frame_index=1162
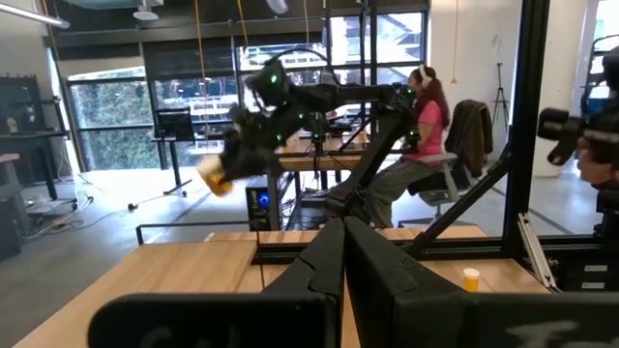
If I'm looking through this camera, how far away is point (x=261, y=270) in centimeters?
~71.0 centimeters
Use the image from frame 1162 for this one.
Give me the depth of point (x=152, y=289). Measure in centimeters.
~38.9 centimeters
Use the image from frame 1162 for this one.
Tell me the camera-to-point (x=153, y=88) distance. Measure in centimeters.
~424.4 centimeters
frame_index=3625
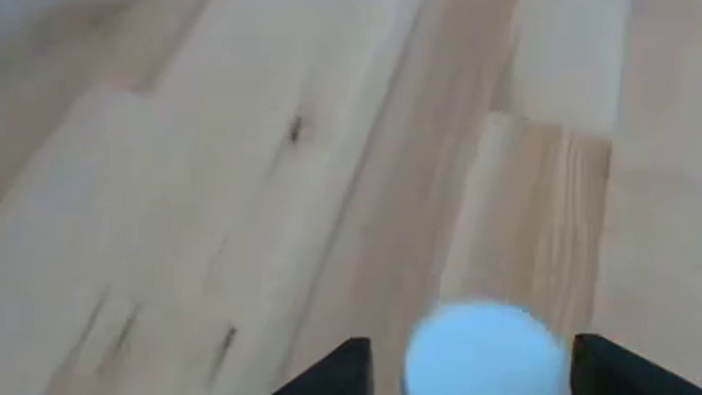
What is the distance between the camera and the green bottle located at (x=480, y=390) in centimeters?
~8.6 centimeters
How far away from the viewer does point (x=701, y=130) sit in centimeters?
~20.0 centimeters
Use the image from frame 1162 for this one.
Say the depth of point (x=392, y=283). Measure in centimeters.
~6.2 centimeters
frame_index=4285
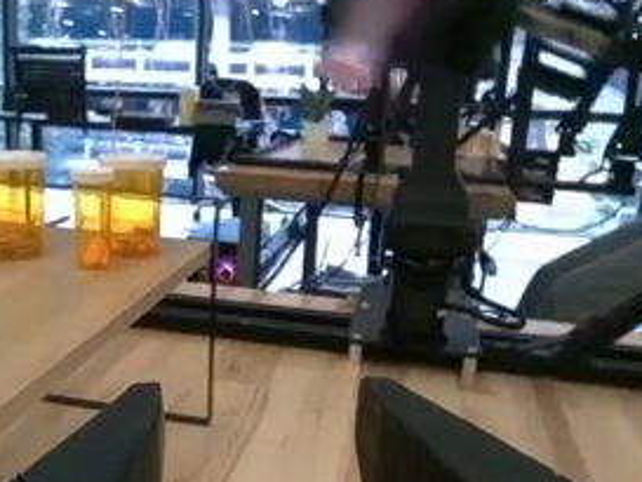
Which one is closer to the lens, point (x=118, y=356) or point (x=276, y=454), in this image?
point (x=276, y=454)
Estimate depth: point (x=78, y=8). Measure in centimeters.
~425.0 centimeters
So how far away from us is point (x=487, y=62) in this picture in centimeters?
~39.0 centimeters
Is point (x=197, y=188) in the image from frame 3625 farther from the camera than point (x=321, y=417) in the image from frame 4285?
nope
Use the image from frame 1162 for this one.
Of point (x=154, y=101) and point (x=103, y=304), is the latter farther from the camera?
nope
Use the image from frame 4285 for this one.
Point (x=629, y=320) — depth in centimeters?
~74.4 centimeters
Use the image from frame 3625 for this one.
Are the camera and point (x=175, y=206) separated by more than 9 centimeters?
yep
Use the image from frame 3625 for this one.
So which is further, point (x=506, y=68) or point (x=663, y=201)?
point (x=506, y=68)
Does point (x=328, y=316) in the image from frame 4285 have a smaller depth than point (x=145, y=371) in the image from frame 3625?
nope
